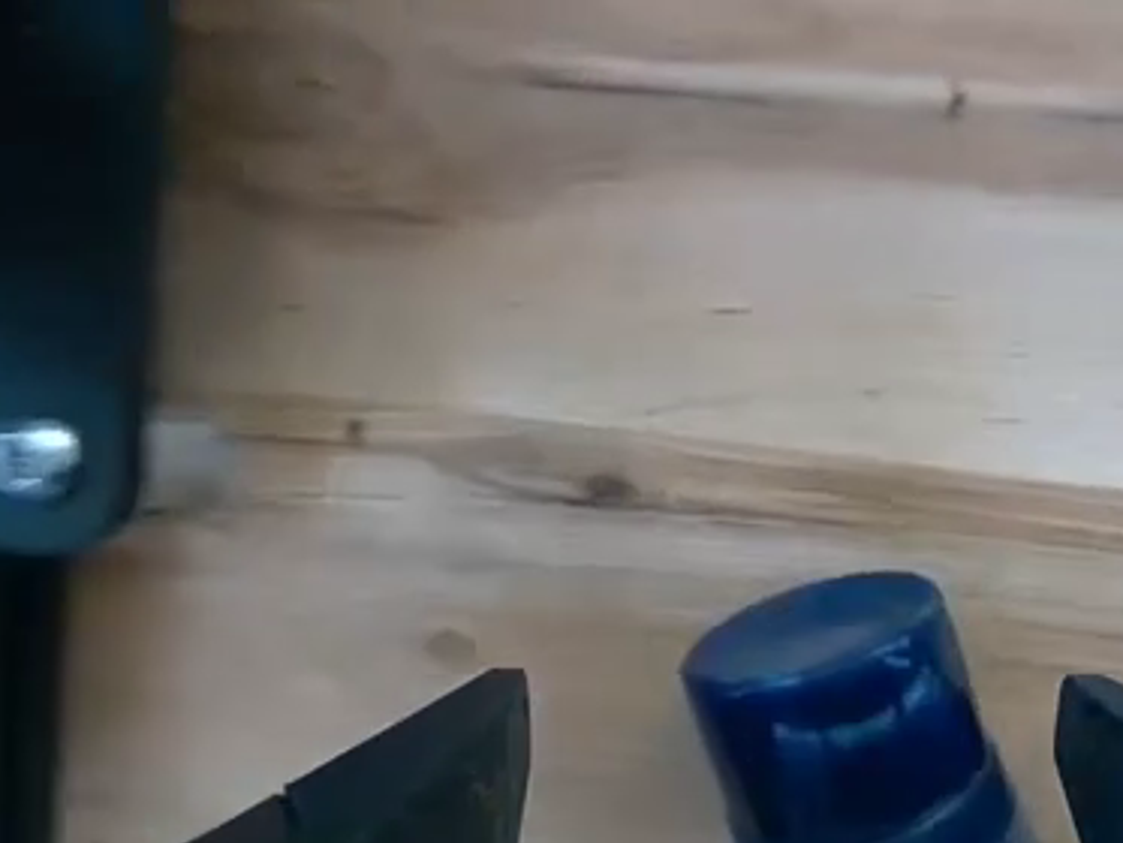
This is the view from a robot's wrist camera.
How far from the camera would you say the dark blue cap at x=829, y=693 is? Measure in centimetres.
I'd estimate 9.8cm.

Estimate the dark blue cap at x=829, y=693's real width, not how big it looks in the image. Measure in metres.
Something like 0.028m.

